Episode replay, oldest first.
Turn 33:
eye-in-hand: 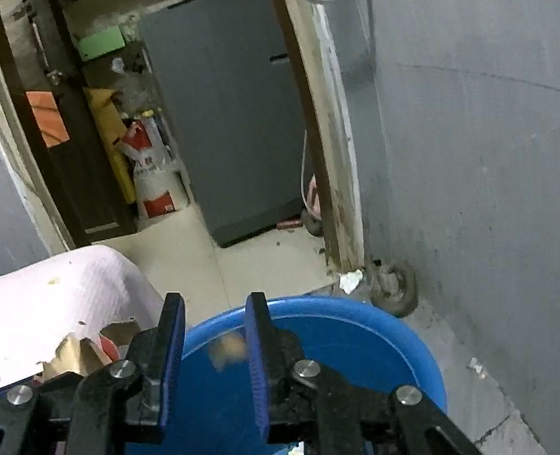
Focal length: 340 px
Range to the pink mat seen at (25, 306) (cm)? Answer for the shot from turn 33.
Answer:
23.9 cm.
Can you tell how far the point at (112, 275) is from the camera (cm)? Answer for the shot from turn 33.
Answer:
30.7 cm.
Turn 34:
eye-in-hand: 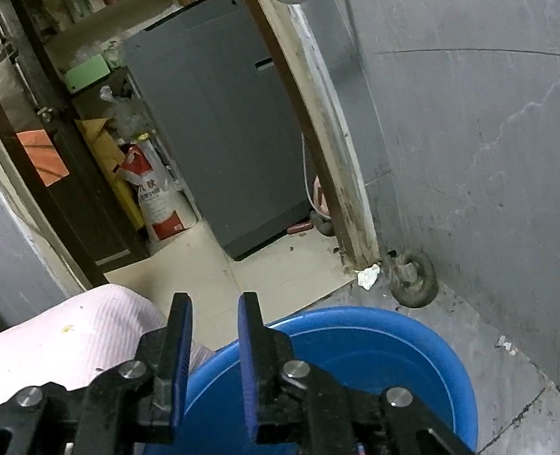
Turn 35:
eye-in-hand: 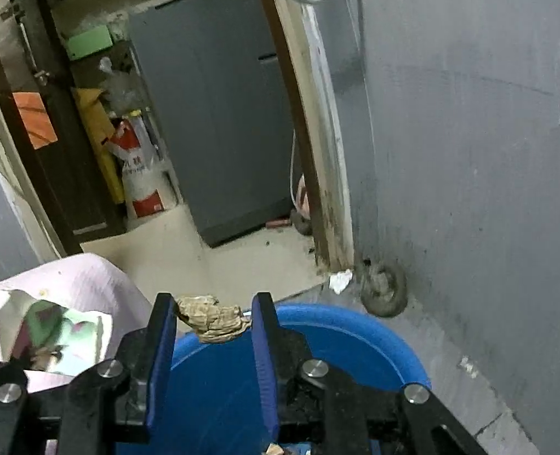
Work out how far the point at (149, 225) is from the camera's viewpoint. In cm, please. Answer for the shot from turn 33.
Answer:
152.2 cm.
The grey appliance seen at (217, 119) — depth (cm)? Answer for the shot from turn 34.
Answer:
98.6 cm.
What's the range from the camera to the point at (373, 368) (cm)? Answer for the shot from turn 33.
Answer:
28.9 cm.
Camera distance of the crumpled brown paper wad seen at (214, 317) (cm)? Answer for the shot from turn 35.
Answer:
13.9 cm.
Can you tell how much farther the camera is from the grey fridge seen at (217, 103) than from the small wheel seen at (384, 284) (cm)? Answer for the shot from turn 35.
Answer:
13.5 cm.
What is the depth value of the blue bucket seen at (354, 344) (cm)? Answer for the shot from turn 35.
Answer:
29.7 cm.
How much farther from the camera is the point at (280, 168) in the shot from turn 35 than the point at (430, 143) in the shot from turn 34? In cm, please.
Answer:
53.3 cm.
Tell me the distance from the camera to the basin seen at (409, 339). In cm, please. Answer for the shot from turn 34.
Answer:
26.1 cm.
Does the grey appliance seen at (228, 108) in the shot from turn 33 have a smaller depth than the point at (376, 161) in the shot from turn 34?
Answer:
Nope.
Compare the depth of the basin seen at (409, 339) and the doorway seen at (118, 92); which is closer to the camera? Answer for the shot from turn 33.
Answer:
The basin.
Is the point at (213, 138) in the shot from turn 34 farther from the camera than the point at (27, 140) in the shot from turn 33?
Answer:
Yep.
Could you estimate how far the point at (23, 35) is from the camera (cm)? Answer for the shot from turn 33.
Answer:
94.5 cm.
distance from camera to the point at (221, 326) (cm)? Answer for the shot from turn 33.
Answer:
32.8 cm.
